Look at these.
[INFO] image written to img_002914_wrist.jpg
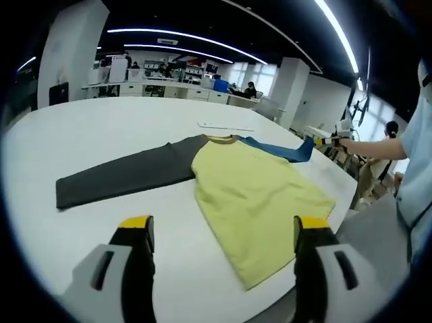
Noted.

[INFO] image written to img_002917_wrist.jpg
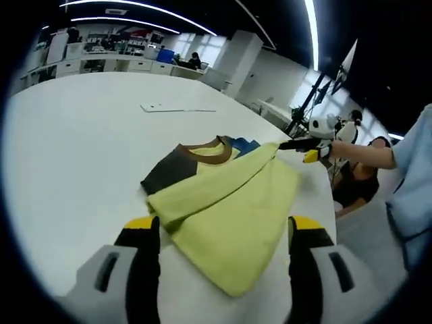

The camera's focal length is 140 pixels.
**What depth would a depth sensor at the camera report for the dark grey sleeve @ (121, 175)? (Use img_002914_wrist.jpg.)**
234 mm.

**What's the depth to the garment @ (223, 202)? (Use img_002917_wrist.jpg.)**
191 mm.

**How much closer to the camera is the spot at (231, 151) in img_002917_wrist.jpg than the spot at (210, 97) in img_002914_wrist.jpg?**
2059 mm.

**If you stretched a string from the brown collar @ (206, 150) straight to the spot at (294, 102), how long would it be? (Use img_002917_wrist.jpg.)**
4705 mm.

